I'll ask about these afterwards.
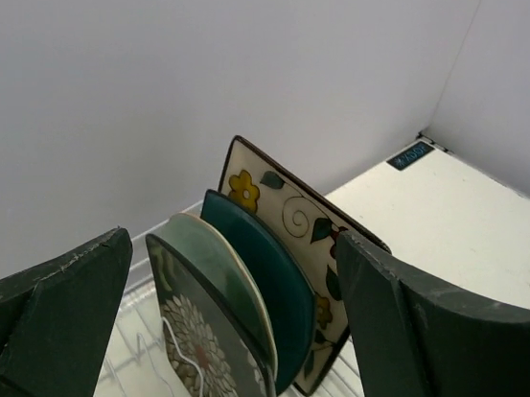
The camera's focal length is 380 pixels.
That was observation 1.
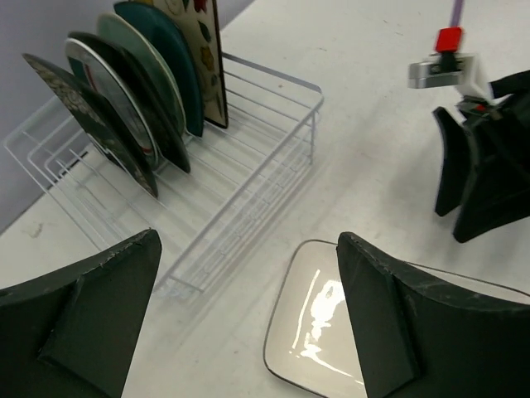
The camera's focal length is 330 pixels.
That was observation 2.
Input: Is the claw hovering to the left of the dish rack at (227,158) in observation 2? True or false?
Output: false
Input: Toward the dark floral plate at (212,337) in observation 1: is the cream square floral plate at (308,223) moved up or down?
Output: down
